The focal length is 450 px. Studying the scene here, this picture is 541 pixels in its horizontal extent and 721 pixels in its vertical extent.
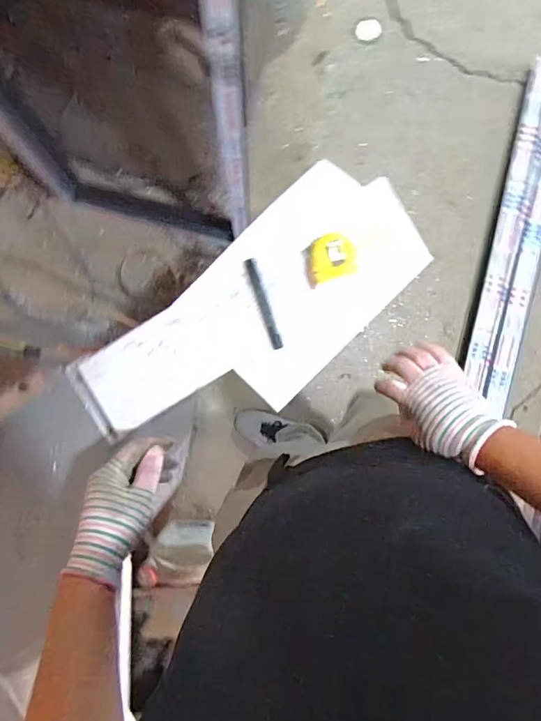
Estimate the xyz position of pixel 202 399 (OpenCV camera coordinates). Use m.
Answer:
(-0.205, 0.119, 1.365)

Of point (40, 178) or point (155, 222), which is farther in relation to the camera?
point (155, 222)

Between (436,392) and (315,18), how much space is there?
1.355 metres

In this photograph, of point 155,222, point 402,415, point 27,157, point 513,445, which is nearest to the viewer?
point 513,445

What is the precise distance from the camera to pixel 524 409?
138.9 cm

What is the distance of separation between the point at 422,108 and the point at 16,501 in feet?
4.660

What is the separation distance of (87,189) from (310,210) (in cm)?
102.9

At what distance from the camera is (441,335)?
4.583ft

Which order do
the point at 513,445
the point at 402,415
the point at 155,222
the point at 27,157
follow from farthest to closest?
the point at 155,222
the point at 27,157
the point at 402,415
the point at 513,445

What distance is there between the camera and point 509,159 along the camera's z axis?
1.322m

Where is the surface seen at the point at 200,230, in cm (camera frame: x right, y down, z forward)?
(-21.6, -40.1, 139.8)

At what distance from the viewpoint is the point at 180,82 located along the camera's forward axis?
1073mm

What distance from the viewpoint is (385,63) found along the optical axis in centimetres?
134.4

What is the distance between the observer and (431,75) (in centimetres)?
132.6

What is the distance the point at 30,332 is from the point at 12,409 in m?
0.841

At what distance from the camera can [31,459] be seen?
62.9 centimetres

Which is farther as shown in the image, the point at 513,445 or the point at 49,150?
the point at 49,150

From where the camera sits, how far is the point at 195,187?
135.6 centimetres

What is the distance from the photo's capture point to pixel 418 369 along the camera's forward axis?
0.541m

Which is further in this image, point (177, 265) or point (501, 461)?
point (177, 265)

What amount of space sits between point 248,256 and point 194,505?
0.989 meters

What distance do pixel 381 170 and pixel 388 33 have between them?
0.396 metres

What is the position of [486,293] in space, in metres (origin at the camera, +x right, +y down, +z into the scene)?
(0.628, -0.195, 1.314)
